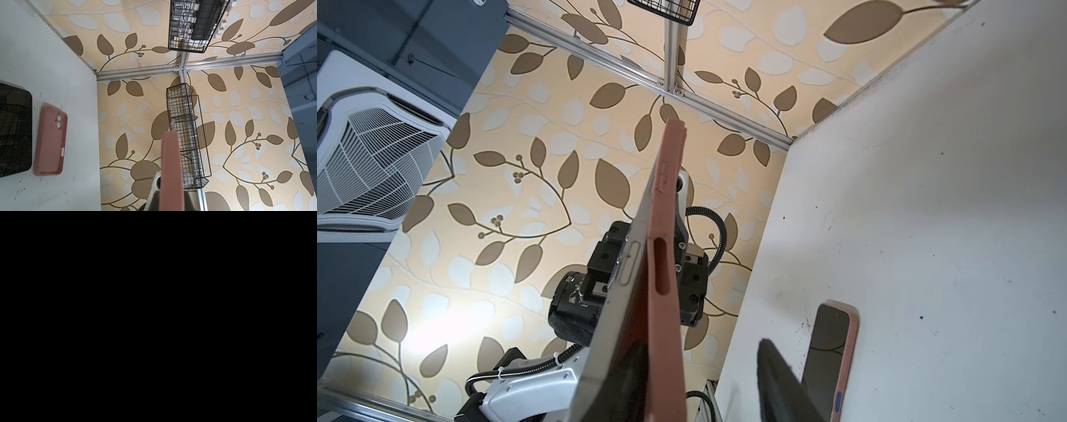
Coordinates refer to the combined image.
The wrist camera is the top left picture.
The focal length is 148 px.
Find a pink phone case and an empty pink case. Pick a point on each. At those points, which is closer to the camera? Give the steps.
Pink phone case: pixel (171, 166), depth ≈ 7.8 cm
Empty pink case: pixel (50, 141), depth ≈ 35.3 cm
Depths: 7.8 < 35.3
Closer: pink phone case
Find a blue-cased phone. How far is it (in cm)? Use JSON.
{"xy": [9, 130], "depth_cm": 26.0}
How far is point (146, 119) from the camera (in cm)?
71.4
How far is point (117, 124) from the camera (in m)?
0.703
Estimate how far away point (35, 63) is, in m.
0.339
